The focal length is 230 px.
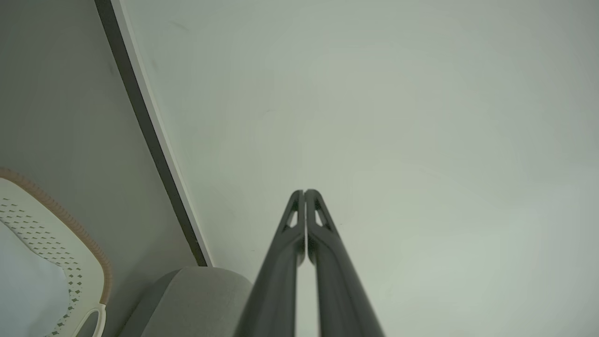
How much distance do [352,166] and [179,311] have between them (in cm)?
61.3

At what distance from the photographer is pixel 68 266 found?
0.37m

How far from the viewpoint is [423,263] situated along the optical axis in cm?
89.9

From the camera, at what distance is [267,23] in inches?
20.19

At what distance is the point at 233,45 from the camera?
53.9 centimetres

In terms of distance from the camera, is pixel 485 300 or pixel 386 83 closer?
pixel 386 83

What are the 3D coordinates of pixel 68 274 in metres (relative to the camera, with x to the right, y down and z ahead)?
(-0.410, 0.170, 0.380)

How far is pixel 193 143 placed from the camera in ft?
2.22

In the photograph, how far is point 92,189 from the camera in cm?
50.9

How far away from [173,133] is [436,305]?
1.31 m

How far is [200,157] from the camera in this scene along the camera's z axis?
702 millimetres

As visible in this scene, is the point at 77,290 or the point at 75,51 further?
the point at 75,51

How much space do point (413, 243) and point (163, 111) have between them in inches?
37.12

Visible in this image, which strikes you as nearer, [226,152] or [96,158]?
[96,158]

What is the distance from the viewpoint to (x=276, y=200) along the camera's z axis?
2.530ft

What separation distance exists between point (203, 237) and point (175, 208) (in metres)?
0.16

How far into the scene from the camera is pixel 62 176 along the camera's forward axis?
17.40 inches

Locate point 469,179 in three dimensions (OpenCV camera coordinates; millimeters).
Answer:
(525, 2, 698)

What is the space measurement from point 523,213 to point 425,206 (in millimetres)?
349

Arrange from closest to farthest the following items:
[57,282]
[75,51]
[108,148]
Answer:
[57,282] → [75,51] → [108,148]

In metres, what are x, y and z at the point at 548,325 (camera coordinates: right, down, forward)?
(1.309, 0.774, 1.103)

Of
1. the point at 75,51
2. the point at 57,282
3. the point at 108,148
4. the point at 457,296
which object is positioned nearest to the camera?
the point at 57,282

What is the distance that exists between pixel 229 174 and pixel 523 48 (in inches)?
33.14
